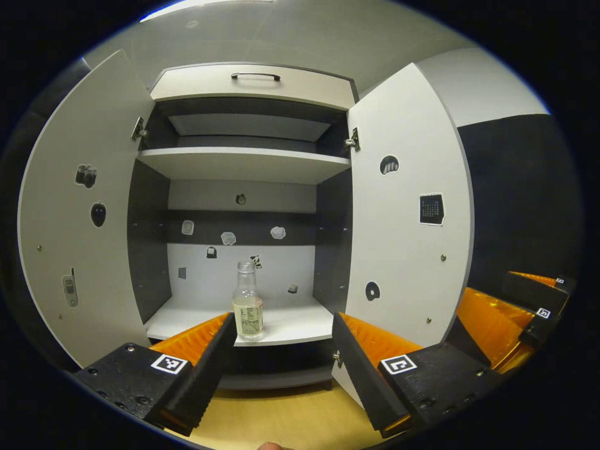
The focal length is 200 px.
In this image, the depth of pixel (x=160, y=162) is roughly 0.36 m.
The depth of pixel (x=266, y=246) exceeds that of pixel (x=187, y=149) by 0.27 m.
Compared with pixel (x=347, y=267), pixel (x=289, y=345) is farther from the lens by 0.13 m.
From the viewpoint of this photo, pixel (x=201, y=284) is 0.55 m away.
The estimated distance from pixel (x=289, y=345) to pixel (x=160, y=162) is 0.72 m.
